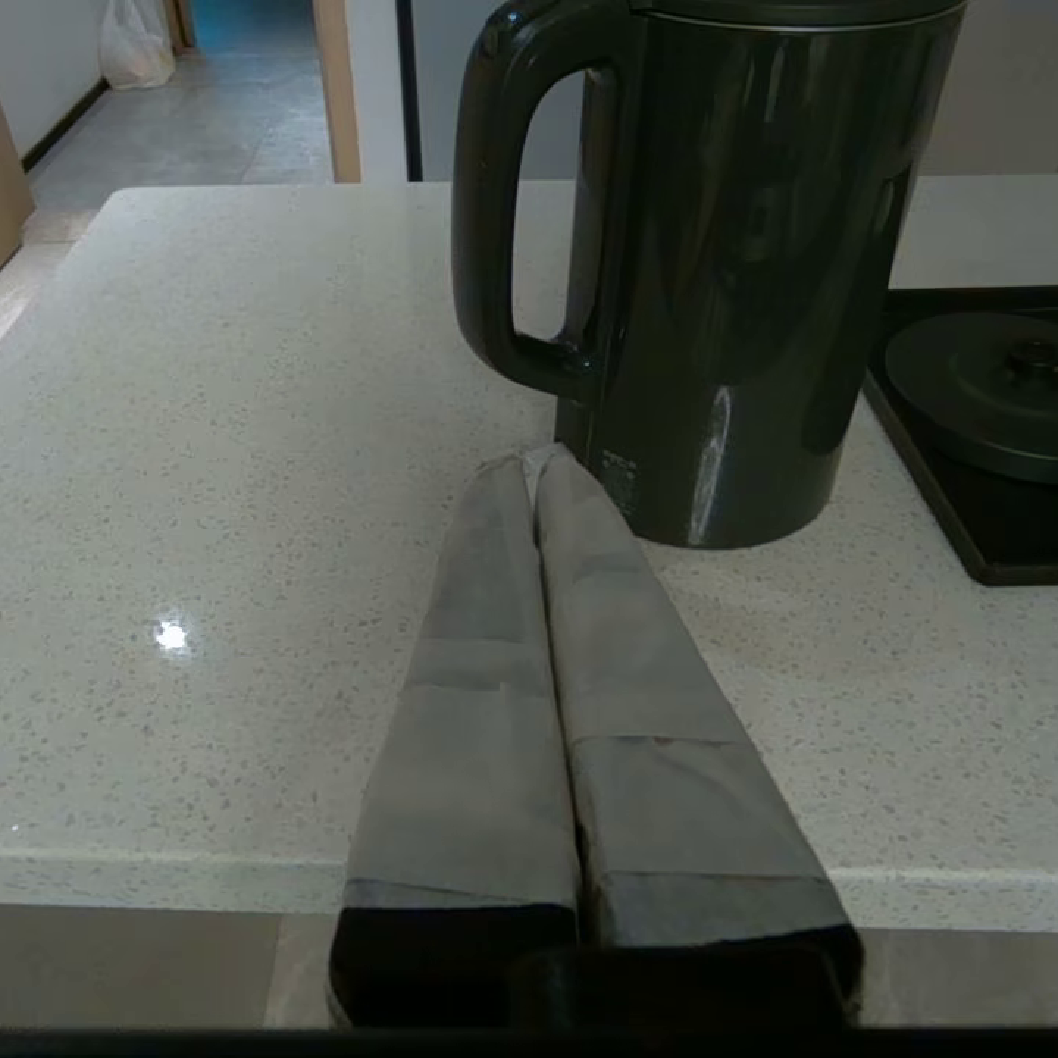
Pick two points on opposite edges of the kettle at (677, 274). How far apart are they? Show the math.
Actual span: about 17.3 cm
Edges: (451, 274), (889, 274)
Span in pixels = 889 - 451 = 438 px
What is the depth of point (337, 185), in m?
0.759
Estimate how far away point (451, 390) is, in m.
0.548
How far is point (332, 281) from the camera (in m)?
0.646
